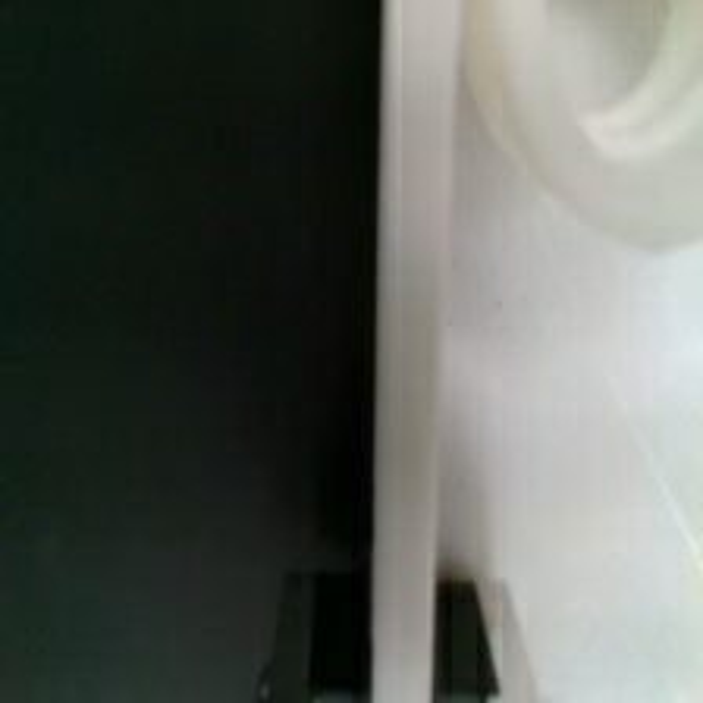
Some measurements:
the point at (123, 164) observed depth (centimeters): 9
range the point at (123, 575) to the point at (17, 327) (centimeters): 4
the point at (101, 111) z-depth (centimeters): 9
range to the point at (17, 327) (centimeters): 10
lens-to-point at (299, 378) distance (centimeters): 10
